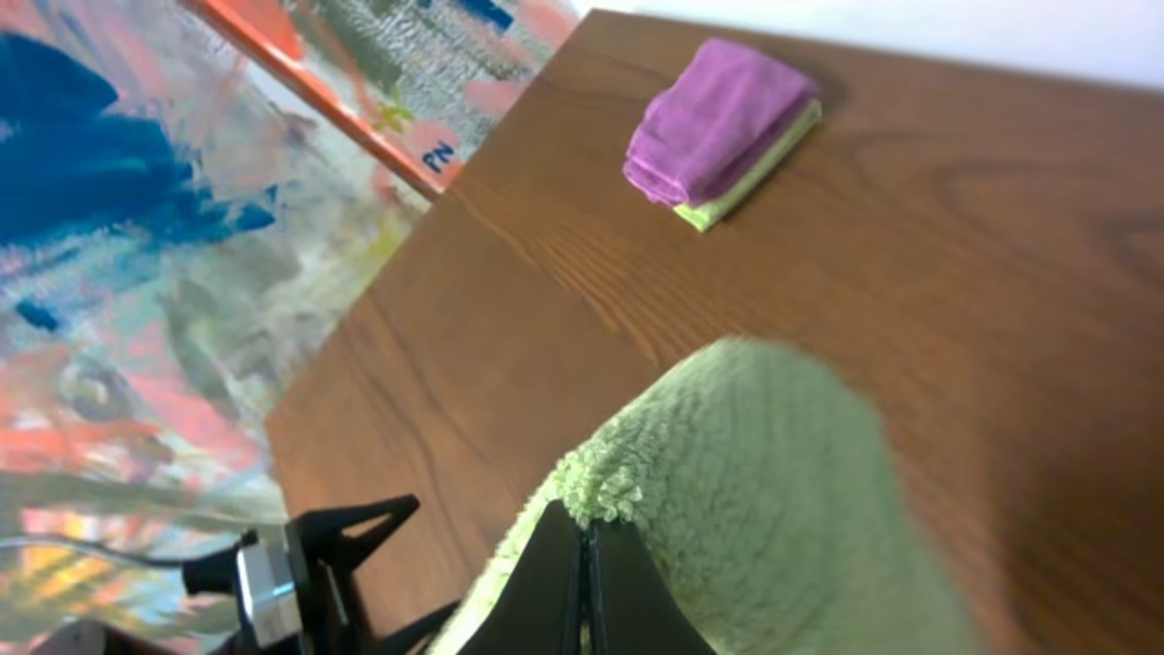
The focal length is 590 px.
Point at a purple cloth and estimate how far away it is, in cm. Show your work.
Position in the image: (717, 119)
Edge pixels: (647, 194), (769, 59)
Size in pixels = √((769 − 647)² + (194 − 59)²) = 182 px
Actual size ≈ 15.7 cm
Depth = focal length × actual size ÷ size in pixels = 590 × 15.7 ÷ 182 = 50.9 cm
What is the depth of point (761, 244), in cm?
51.6
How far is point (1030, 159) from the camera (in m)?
0.414
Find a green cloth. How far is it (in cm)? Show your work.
Position in the image: (704, 215)
Edge pixels: (687, 221), (821, 118)
Size in pixels = √((821 − 687)² + (221 − 118)²) = 169 px
Actual size ≈ 15.1 cm
Depth = focal length × actual size ÷ size in pixels = 590 × 15.1 ÷ 169 = 52.7 cm
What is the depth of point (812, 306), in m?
0.463
